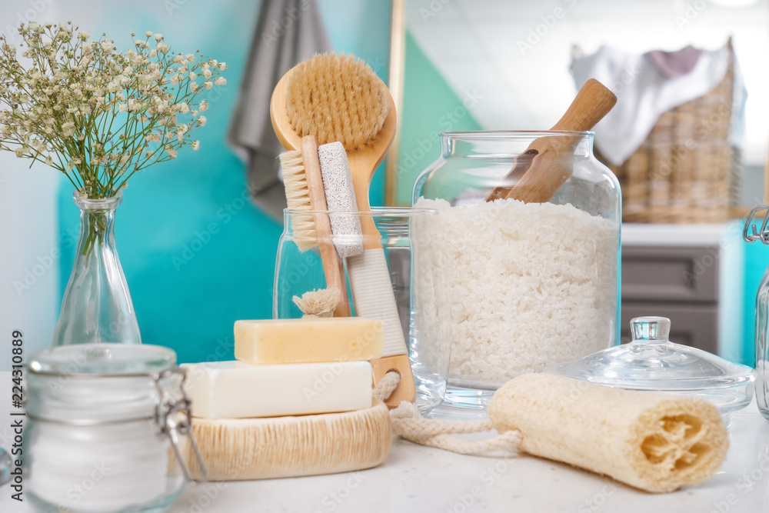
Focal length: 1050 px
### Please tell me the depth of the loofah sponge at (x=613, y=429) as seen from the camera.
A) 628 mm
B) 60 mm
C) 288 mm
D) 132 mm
A) 628 mm

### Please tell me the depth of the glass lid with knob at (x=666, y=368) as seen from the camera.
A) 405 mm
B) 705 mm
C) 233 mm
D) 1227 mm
B) 705 mm

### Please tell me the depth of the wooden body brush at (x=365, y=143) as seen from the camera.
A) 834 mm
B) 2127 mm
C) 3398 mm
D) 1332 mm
A) 834 mm

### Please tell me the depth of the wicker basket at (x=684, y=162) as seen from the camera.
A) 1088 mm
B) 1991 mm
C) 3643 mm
B) 1991 mm

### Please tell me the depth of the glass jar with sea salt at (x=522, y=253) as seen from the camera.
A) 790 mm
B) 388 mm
A) 790 mm

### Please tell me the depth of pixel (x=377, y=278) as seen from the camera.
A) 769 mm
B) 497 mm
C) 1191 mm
A) 769 mm

